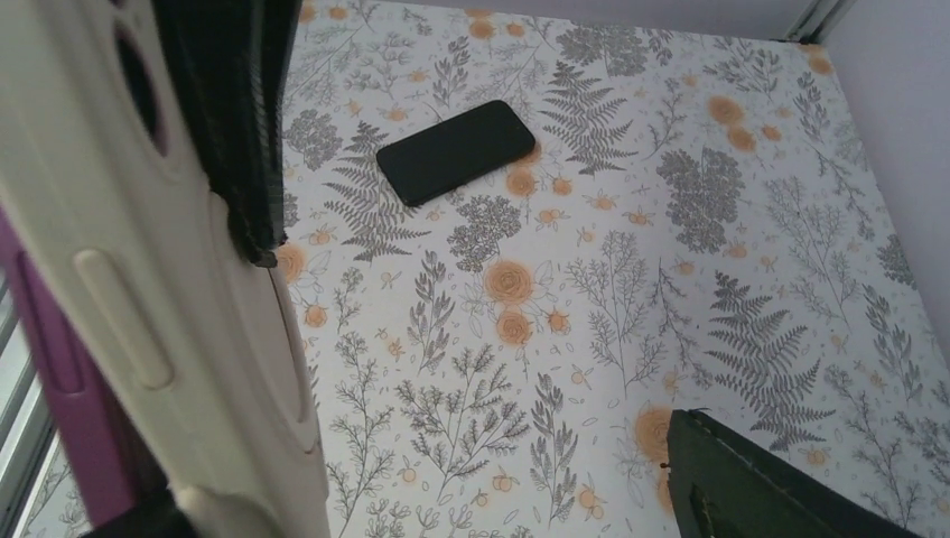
Input: How far should I advance the hand so its fingertips are level with the phone?
1. 16.2 in 2. 11.2 in
Output: 1.
Input: Relative to my fingertips, how far to the side is the phone? In inches, please.
Output: left: 0.3 in
